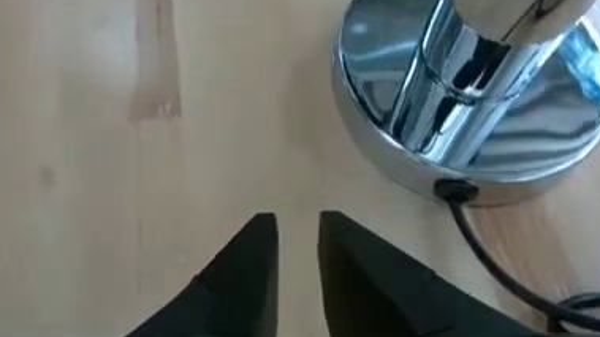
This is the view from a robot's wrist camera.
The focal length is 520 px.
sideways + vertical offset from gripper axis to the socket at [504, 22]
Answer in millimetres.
54 right, then 38 up
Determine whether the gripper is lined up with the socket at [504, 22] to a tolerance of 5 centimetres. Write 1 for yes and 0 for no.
0
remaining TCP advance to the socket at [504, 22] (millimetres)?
44
